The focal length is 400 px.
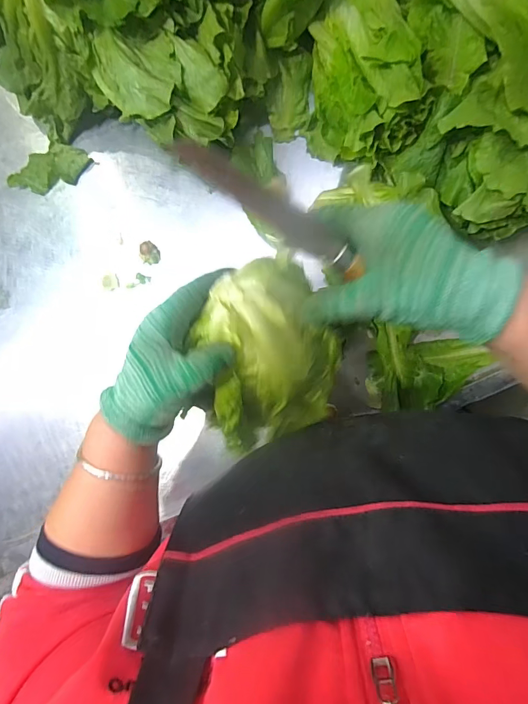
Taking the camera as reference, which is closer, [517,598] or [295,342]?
[517,598]

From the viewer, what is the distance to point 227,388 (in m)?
0.28

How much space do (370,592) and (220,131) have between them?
404 millimetres

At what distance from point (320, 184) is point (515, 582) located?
0.41m

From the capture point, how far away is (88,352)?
0.50m

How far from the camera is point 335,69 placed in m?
0.39

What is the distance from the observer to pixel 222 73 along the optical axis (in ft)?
1.25

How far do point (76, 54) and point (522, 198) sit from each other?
1.462 ft

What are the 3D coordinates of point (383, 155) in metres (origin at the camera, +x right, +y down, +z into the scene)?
(0.119, -0.197, 0.400)

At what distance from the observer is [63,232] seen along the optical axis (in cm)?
50.4

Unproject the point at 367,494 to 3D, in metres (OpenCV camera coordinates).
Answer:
(0.057, 0.079, 0.221)

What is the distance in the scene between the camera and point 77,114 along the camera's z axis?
0.47m

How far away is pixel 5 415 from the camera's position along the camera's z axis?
0.52 meters

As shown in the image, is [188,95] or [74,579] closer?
[74,579]

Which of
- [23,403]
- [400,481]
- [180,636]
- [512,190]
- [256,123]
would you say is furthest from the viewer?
[23,403]

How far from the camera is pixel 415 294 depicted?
0.740 ft

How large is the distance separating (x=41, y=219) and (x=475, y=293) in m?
0.51

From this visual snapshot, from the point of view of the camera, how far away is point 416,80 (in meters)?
0.35

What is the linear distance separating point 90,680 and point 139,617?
0.104 ft

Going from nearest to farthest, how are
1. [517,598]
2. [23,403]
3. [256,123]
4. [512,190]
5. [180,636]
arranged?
[517,598], [180,636], [512,190], [256,123], [23,403]

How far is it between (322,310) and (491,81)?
291 millimetres

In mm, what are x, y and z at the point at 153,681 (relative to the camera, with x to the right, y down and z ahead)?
(-50, 150, 182)

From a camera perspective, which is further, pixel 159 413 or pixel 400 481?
pixel 159 413
